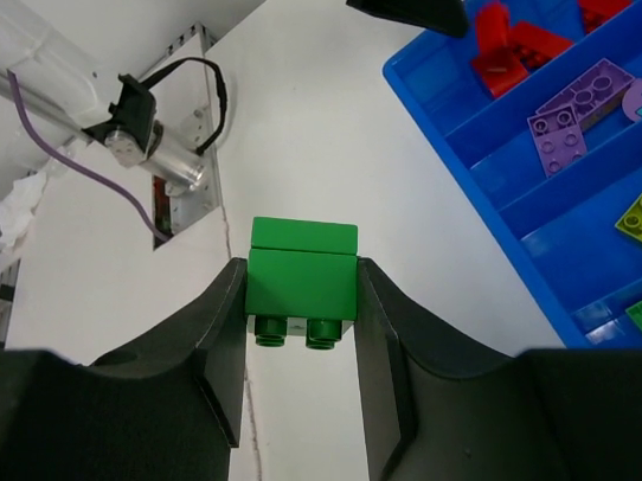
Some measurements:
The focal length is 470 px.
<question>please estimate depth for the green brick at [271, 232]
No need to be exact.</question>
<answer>About 14 cm</answer>
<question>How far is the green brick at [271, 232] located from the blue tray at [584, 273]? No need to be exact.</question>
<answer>About 28 cm</answer>
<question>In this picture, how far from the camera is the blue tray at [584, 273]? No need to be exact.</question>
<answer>About 33 cm</answer>
